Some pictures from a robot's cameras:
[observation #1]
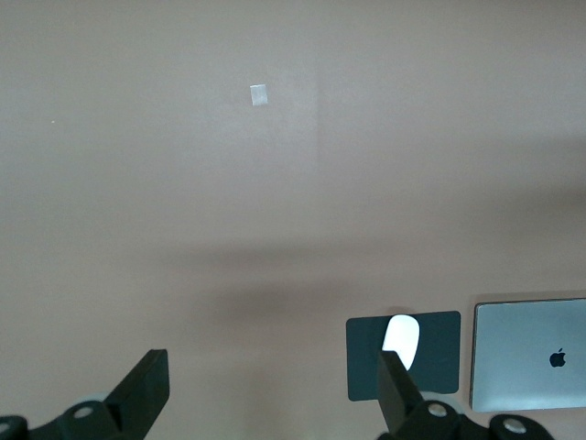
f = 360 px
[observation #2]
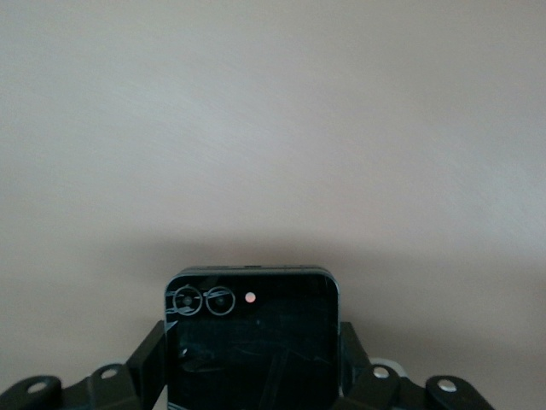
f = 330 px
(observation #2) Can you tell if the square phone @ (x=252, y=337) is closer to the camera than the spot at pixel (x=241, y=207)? Yes.
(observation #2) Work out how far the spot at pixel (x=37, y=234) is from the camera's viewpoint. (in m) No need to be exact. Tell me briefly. The spot at pixel (x=37, y=234) is at a depth of 0.21 m.
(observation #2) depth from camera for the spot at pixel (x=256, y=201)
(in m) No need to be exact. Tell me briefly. The spot at pixel (x=256, y=201) is at a depth of 0.21 m.
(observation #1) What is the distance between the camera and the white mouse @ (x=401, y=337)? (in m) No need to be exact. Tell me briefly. Seen from the camera, the white mouse @ (x=401, y=337) lies at a depth of 0.63 m.
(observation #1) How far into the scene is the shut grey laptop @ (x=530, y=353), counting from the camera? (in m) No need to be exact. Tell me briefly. The depth of the shut grey laptop @ (x=530, y=353) is 0.65 m.
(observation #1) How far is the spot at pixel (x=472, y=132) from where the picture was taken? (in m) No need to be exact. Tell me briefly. The estimated depth of the spot at pixel (x=472, y=132) from the camera is 0.58 m.
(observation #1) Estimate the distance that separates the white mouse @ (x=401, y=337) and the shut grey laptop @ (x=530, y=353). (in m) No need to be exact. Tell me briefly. The estimated distance from the shut grey laptop @ (x=530, y=353) to the white mouse @ (x=401, y=337) is 0.25 m.
